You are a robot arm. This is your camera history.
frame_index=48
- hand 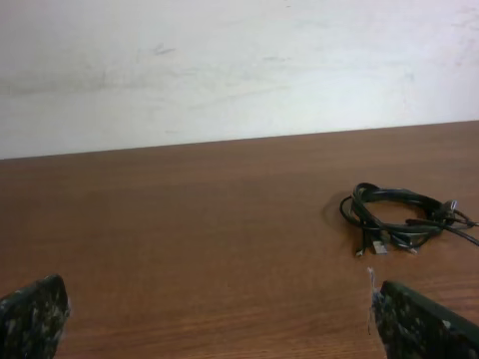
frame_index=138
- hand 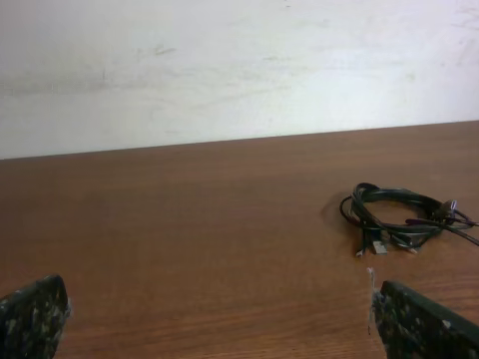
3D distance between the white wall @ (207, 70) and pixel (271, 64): 11.2 cm
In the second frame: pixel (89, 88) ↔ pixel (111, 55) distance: 7.3 cm
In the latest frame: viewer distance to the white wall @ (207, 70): 57.1 cm
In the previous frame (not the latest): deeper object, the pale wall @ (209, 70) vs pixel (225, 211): The pale wall @ (209, 70)
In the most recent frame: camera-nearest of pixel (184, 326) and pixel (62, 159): Pixel (184, 326)
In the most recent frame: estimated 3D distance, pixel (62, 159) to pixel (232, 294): 45.4 cm
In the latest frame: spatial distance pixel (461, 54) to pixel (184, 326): 67.3 cm
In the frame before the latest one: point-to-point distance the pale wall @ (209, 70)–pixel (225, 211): 27.9 cm
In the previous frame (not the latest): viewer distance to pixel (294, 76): 59.4 cm
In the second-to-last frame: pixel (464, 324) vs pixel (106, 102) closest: Pixel (464, 324)
